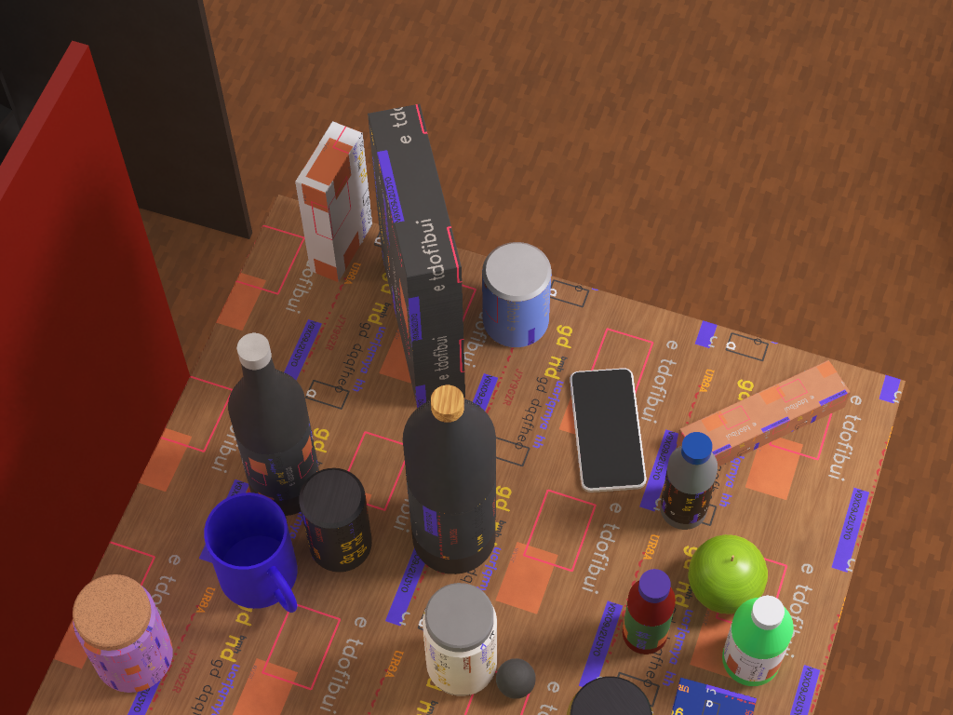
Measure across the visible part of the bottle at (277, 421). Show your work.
True size: about 7.3 cm
Edge pixels: (234, 433), (308, 414)
Apparent size = sqrt((308 - 234)^2 + (433 - 414)^2) = 76 px
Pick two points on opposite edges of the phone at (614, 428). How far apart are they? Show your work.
True size: about 6.9 cm
Edge pixels: (575, 433), (639, 426)
Apparent size = sqrt((639 - 575)^2 + (433 - 426)^2) = 64 px
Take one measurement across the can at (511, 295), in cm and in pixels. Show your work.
True size: about 7.2 cm
Edge pixels: (482, 295), (549, 295)
Apparent size = 549 - 482 = 67 px
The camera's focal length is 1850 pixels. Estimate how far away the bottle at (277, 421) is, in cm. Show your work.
Distance from the camera = focal length * true size / apparent size = 1850 * 7.3 / 76 = 177.7 cm
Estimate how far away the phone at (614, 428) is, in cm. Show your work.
Distance from the camera = focal length * true size / apparent size = 1850 * 6.9 / 64 = 199.5 cm
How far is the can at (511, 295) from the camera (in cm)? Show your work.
Distance from the camera = focal length * true size / apparent size = 1850 * 7.2 / 67 = 198.8 cm
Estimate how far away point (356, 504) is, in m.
1.836
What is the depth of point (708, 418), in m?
1.973
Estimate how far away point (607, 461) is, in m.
1.982
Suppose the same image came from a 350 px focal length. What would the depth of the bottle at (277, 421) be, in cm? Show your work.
Distance from the camera = focal length * true size / apparent size = 350 * 7.3 / 76 = 33.6 cm
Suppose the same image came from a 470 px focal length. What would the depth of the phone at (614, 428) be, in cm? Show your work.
Distance from the camera = focal length * true size / apparent size = 470 * 6.9 / 64 = 50.7 cm
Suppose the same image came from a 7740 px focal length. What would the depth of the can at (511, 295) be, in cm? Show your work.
Distance from the camera = focal length * true size / apparent size = 7740 * 7.2 / 67 = 831.8 cm
